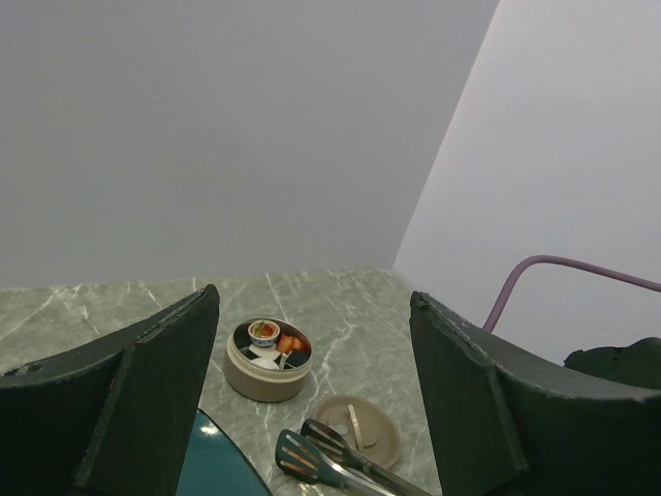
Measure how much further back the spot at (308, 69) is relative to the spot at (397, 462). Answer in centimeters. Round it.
18 cm
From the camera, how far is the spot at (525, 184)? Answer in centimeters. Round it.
79 cm
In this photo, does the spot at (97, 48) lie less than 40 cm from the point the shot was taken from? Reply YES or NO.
NO
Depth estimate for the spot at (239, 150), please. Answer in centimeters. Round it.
66 cm
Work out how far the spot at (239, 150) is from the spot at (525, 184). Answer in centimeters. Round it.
55 cm
